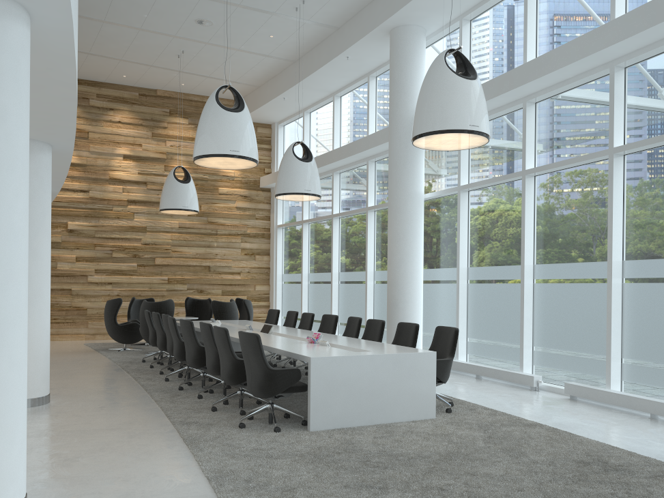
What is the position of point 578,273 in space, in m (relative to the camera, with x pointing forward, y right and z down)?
(8.24, 3.35, 0.34)

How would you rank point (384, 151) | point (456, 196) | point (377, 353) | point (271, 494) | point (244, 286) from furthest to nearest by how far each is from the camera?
point (244, 286) > point (384, 151) > point (456, 196) > point (377, 353) > point (271, 494)

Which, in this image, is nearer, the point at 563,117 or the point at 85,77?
the point at 563,117

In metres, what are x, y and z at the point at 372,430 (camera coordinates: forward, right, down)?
(5.90, 0.40, 1.80)

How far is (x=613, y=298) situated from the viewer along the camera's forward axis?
24.7 ft

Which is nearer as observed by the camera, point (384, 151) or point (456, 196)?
point (456, 196)

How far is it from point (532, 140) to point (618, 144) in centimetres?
164

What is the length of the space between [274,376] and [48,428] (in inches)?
91.3

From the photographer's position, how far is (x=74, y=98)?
18.2ft

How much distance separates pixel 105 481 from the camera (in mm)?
4282

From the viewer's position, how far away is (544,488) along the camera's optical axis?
4216mm

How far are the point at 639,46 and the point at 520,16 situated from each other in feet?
8.94

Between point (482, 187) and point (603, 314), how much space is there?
3.21m

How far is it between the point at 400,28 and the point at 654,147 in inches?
214

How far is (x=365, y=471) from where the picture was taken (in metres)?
4.53

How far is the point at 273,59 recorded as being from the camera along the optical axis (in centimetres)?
1436

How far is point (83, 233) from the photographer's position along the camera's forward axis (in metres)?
15.6

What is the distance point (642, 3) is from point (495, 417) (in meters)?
5.31

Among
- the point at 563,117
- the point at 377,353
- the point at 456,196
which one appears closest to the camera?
the point at 377,353

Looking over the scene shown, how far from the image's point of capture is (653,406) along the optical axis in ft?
21.7

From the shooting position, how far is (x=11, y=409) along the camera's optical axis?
11.5ft

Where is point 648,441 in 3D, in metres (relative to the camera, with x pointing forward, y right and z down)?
(5.65, 3.00, 1.82)

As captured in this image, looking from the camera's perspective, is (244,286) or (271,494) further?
(244,286)
